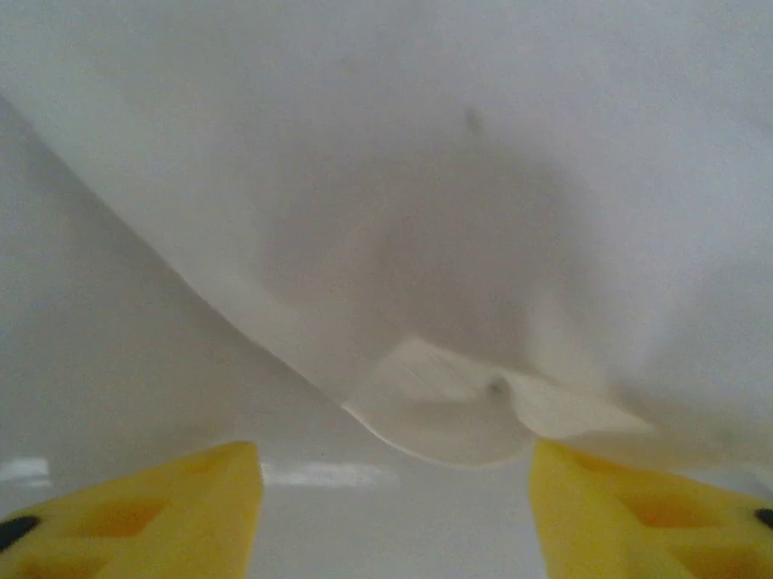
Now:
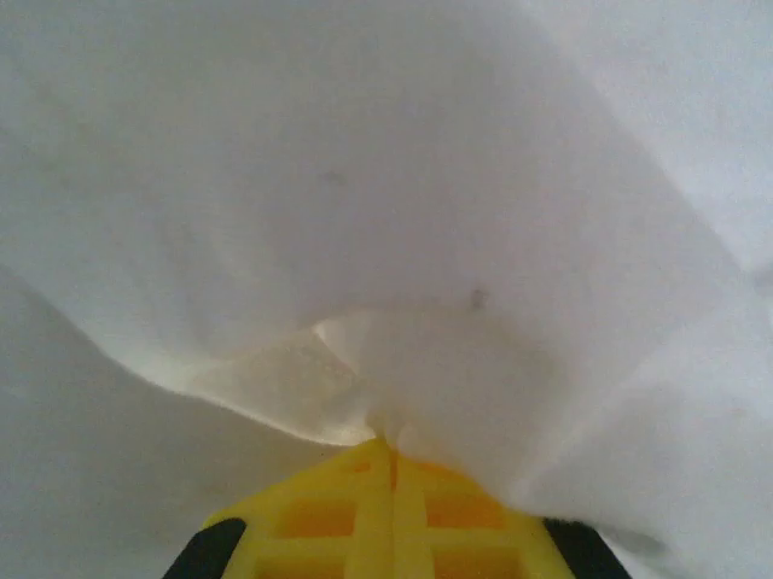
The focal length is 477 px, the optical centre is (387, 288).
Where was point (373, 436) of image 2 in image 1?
moved
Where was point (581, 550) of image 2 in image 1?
on the gripper
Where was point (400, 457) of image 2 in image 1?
moved
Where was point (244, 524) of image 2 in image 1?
on the gripper
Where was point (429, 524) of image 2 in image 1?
on the gripper
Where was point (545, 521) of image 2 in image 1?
on the gripper
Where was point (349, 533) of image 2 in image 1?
on the gripper
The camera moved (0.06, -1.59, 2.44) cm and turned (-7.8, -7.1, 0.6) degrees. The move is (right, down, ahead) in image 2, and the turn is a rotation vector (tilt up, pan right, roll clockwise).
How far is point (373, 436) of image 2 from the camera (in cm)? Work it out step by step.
In image 1: it moved, so can't triangulate
Depth ≈ 8.6 cm
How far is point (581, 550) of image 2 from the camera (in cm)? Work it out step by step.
In image 1: it moves with the camera, so can't triangulate
Depth ≈ 5.6 cm
